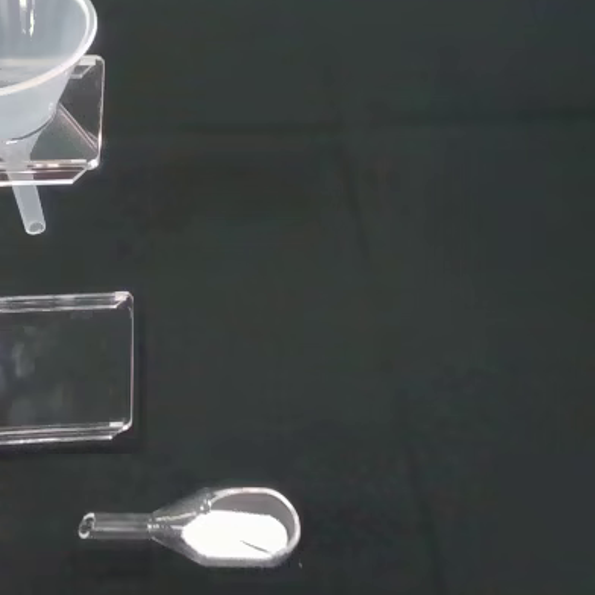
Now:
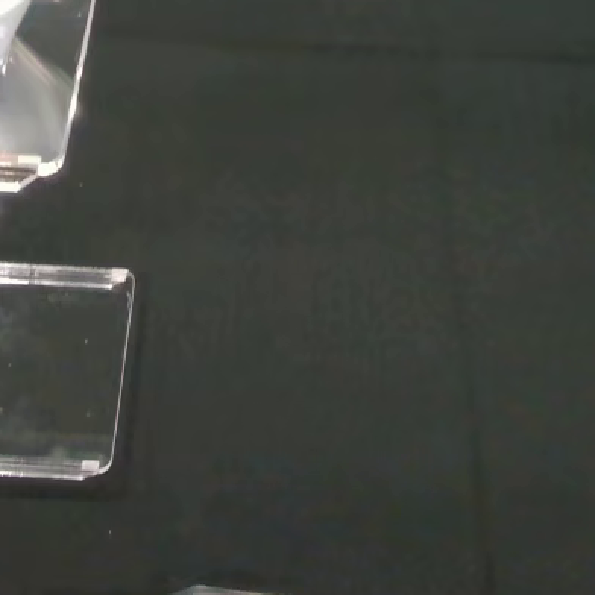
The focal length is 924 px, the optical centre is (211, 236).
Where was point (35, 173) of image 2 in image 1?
[84, 169]
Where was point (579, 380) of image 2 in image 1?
[467, 339]
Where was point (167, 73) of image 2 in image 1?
[143, 155]
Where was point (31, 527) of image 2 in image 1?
[75, 472]
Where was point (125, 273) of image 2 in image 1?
[125, 294]
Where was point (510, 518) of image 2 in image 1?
[425, 434]
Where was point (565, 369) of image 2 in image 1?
[456, 332]
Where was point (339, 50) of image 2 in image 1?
[271, 129]
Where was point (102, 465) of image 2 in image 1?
[125, 423]
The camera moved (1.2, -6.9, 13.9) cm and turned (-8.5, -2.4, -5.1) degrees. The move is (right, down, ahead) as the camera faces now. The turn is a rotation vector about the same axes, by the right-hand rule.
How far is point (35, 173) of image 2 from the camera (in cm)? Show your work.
In image 1: (84, 169)
Lens distortion: small
Without the rotation = (84, 169) rotated by (8.5, 2.4, 5.1) degrees = (134, 20)
Parallax in y = 20 − 173 = -153 px
Pixels from centre = 20 − 236 = -216 px
Depth = (focal length × move down − pixels from centre × move ahead) ÷ parallax = (924 × (-6.9) − (-216) × 13.9) ÷ (-153) = (-6375.6 − (-3002.4)) ÷ (-153) = -3373.2 ÷ (-153) = 22.0 cm
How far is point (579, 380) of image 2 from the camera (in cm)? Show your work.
In image 1: (467, 339)
Lens distortion: small
Without the rotation = (467, 339) rotated by (8.5, 2.4, 5.1) degrees = (503, 226)
Parallax in y = 226 − 380 = -154 px
Pixels from centre = 226 − 236 = -10 px
Depth = (focal length × move down − pixels from centre × move ahead) ÷ parallax = (924 × (-6.9) − (-10) × 13.9) ÷ (-154) = (-6375.6 − (-139)) ÷ (-154) = -6236.6 ÷ (-154) = 40.5 cm
